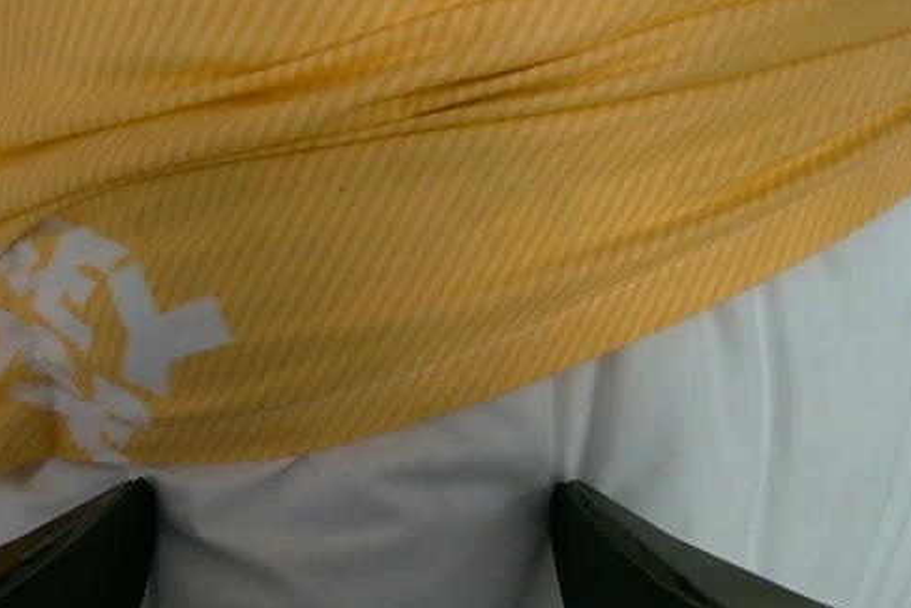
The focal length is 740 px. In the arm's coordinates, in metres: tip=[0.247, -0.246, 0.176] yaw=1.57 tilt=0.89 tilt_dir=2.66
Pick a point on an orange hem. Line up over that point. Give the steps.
Orange hem: at (403, 327)
Spot straight below the gripper: (348, 490)
Error right in the image ≈ -0.002 m
Error up in the image ≈ 0.033 m
Image right, in the arm's axes = (cos(yaw), sin(yaw)) = (cos(1.57), sin(1.57)) = (0.001, 1.000)
Image up, in the arm's axes = (-sin(yaw), cos(yaw)) = (-1.000, 0.001)
Move = error right * image right + error up * image up = -0.002 * (0.001, 1.000) + 0.033 * (-1.000, 0.001) = (-0.033, -0.002) m
New position = tip + move = (0.247, -0.246) + (-0.033, -0.002) = (0.214, -0.248) m
Length of the move = sqrt((-0.033)^2 + (-0.002)^2) = 0.033 m
Lined up to begin with (within 0.02 m)? 0.033 >= 0.02, so no
